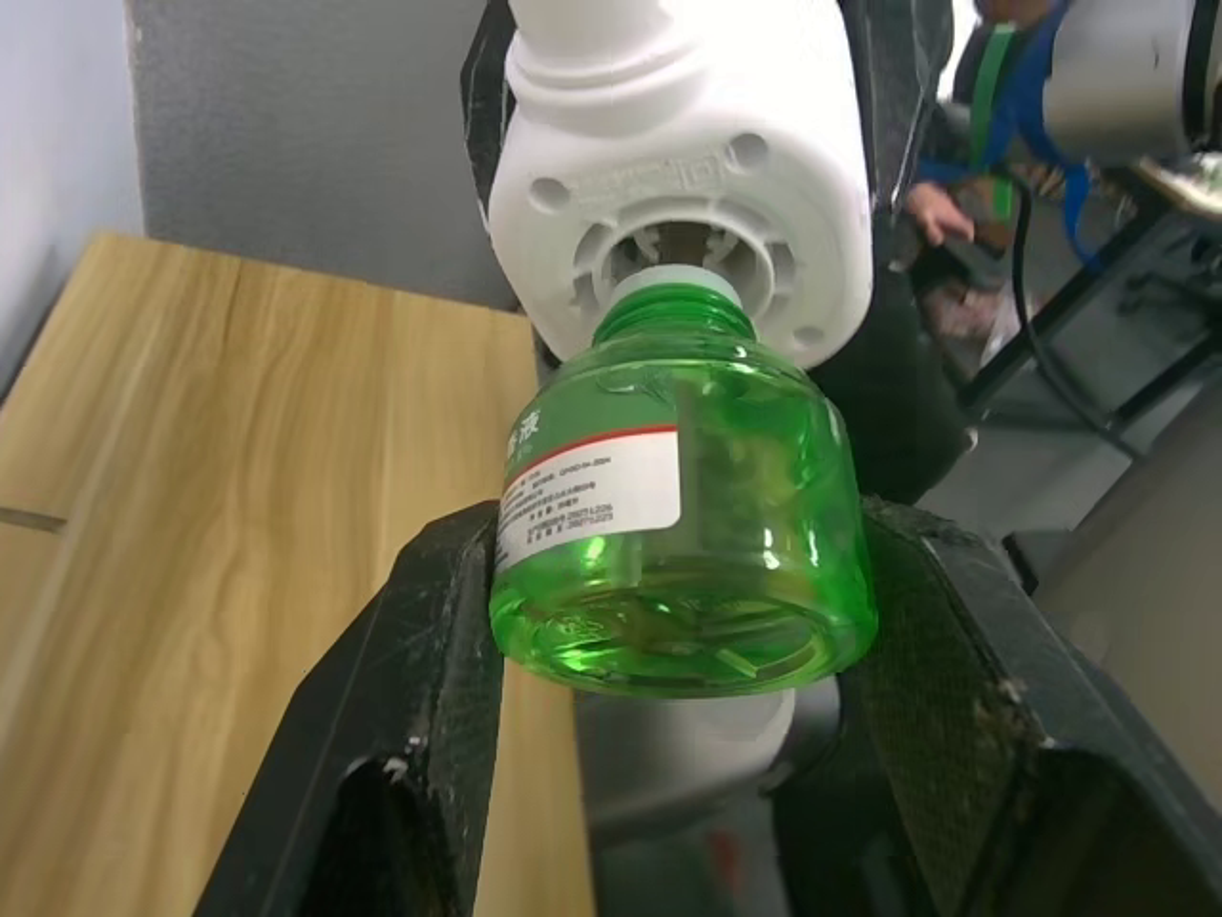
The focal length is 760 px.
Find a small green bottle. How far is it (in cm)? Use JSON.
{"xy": [680, 545], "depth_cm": 7.1}
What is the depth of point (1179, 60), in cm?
23.9
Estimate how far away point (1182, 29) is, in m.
0.235
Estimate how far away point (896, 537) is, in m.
0.079
